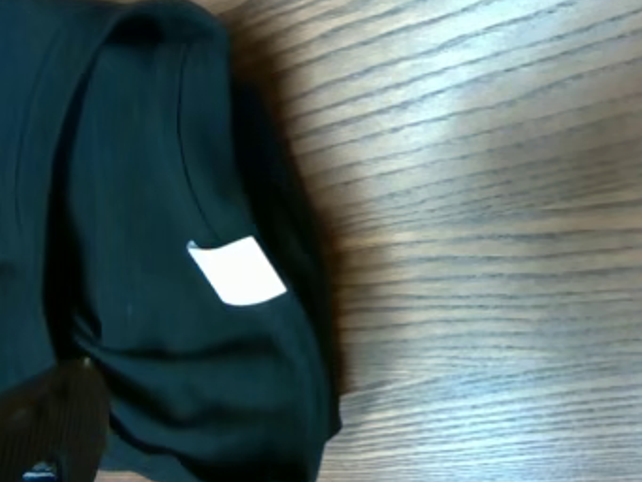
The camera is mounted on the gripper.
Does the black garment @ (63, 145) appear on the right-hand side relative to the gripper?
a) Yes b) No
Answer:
b
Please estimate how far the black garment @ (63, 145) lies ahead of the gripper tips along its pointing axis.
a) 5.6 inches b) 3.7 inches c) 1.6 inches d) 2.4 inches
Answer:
a
